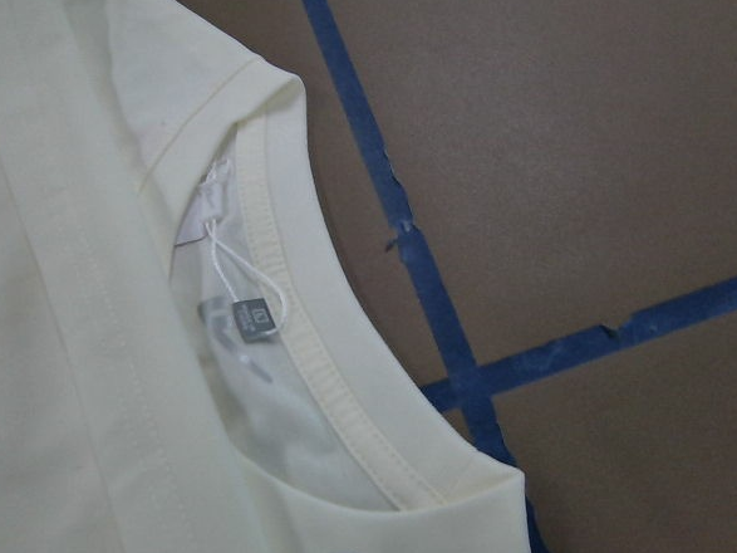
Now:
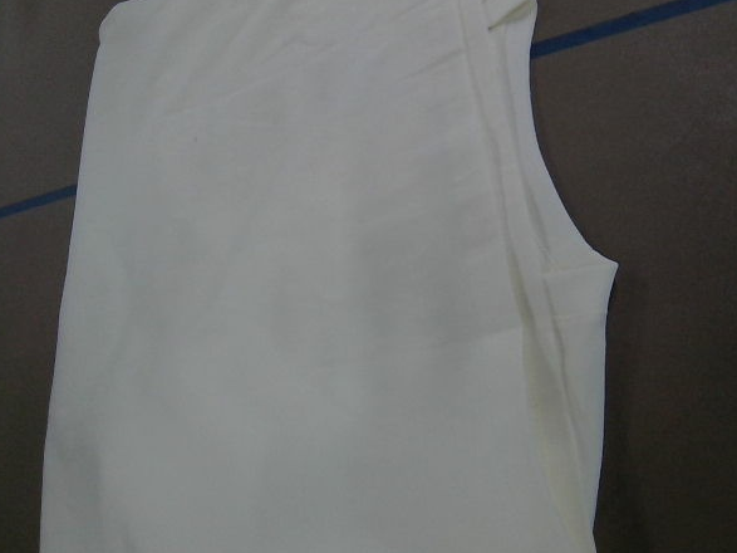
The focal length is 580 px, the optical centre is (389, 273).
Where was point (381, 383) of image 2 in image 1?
out of view
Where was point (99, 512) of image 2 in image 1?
out of view
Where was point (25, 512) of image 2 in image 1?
out of view
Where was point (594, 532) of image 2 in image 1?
out of view
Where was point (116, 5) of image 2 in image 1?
out of view
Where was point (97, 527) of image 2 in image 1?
out of view
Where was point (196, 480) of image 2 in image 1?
out of view
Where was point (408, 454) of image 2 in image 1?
out of view
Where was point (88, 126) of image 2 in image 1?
out of view
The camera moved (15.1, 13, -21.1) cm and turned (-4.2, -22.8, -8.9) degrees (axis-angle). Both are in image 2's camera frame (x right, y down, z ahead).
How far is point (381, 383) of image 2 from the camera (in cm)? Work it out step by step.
Same point in image 1: out of view, so can't triangulate
Estimated depth ≈ 28.7 cm
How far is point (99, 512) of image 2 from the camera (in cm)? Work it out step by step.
Same point in image 1: out of view, so can't triangulate
Estimated depth ≈ 32.9 cm
